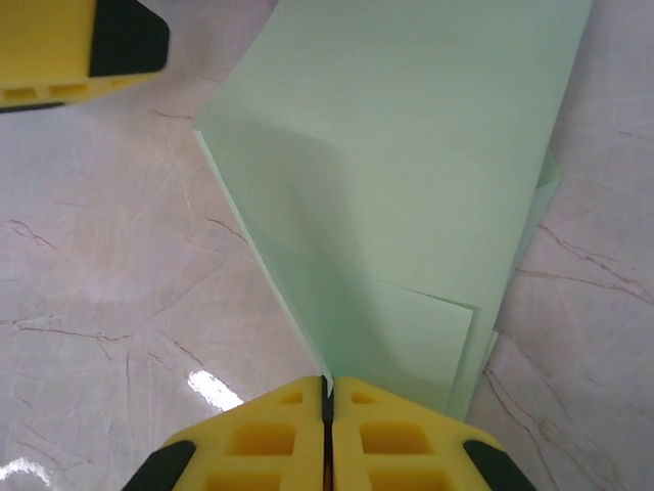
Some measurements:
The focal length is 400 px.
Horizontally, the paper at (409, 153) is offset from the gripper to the right.
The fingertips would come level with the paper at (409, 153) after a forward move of 0.04 metres.
